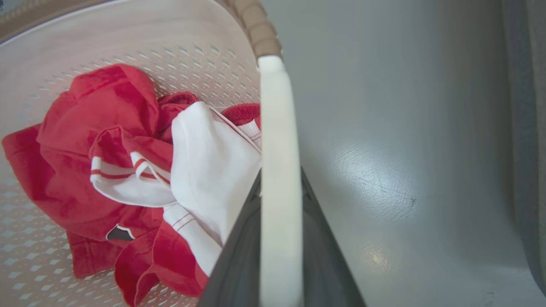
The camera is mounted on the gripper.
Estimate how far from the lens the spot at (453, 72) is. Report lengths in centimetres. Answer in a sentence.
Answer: The spot at (453, 72) is at a depth of 18.1 cm.
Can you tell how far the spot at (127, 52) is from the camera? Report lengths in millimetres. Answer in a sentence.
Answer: The spot at (127, 52) has a depth from the camera of 158 mm.
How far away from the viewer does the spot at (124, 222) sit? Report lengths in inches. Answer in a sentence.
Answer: Looking through the camera, the spot at (124, 222) is about 7.5 in away.
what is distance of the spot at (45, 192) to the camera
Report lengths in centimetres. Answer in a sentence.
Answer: The spot at (45, 192) appears at a camera distance of 18.1 cm.
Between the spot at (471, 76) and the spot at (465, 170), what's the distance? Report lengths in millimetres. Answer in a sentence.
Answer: A string stretched from the spot at (471, 76) to the spot at (465, 170) would measure 84 mm.
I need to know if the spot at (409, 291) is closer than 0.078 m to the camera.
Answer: No.
